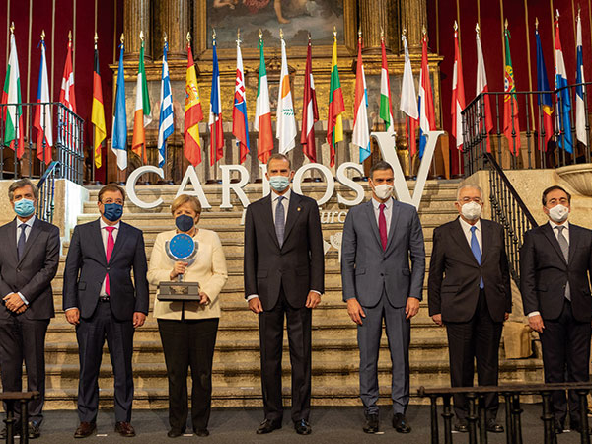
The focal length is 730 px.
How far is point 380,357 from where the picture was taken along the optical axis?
5.64 m

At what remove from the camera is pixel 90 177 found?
1233 centimetres

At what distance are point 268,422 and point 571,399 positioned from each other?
1801 millimetres

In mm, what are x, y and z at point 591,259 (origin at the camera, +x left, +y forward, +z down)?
(-1724, 4341, 216)

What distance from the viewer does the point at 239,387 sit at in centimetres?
532

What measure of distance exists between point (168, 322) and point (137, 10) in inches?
368

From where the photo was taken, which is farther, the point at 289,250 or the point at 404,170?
the point at 404,170

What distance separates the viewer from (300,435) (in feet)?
13.7

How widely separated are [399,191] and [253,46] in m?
5.76

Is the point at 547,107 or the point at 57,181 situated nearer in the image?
the point at 57,181

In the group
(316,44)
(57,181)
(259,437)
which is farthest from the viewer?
(316,44)

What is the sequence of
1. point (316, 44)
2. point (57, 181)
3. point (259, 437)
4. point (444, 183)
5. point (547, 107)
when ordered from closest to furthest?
point (259, 437)
point (57, 181)
point (444, 183)
point (547, 107)
point (316, 44)

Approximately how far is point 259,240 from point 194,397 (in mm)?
996

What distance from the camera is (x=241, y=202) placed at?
26.7ft

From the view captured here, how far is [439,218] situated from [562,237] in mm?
3182

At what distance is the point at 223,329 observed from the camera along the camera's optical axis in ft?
19.4

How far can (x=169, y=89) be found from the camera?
9357 millimetres

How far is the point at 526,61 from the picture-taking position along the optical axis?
13100 millimetres

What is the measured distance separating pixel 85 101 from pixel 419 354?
9.48 meters

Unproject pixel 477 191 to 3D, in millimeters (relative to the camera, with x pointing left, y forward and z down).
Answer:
(-1055, 4310, -176)

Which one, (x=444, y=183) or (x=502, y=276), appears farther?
(x=444, y=183)

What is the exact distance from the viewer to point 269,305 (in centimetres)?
430

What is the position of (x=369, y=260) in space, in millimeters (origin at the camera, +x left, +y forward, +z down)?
(-438, 4380, 232)
